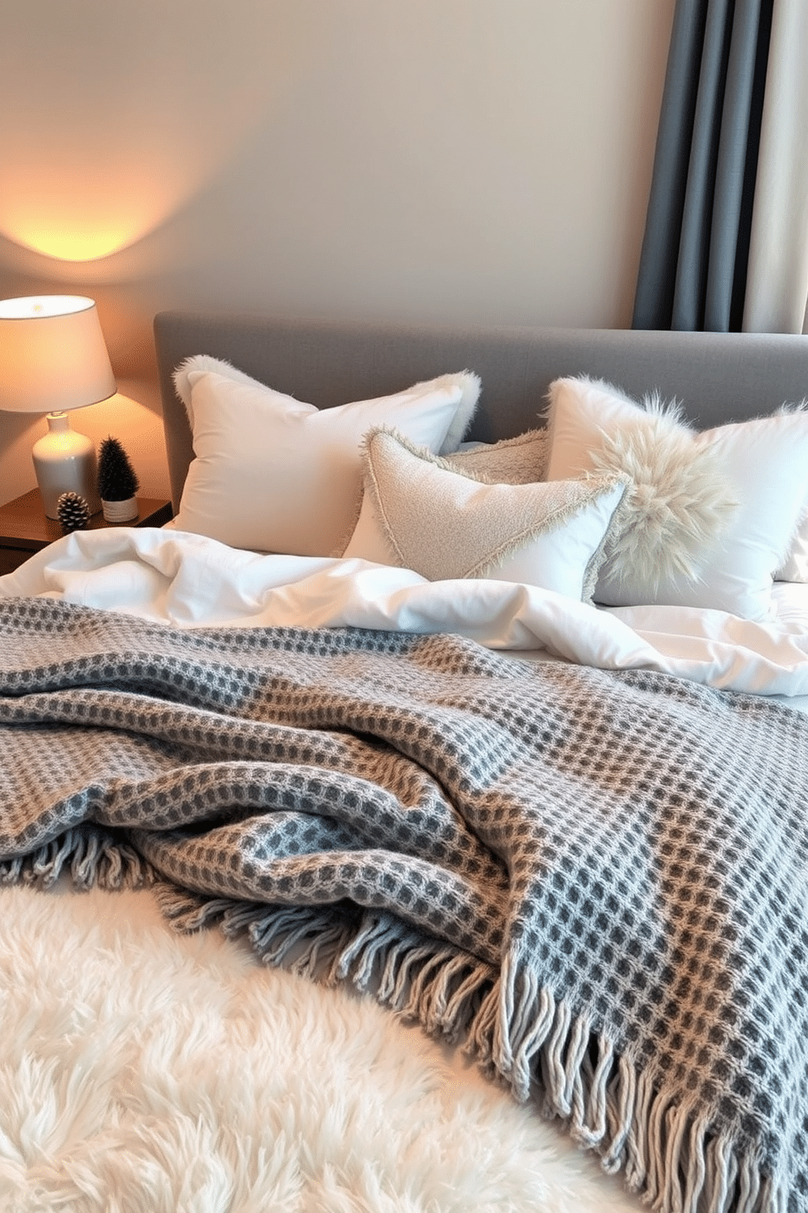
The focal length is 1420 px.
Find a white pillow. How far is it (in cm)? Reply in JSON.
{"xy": [293, 455], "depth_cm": 279.1}
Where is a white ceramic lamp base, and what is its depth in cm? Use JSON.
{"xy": [64, 465], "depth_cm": 327.3}
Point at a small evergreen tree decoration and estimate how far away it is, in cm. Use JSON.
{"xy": [116, 482], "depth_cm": 325.0}
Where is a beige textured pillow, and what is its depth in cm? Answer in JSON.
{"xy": [481, 521], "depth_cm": 248.8}
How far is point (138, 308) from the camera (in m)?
3.365
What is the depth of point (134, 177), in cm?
324.6
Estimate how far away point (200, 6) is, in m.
3.056
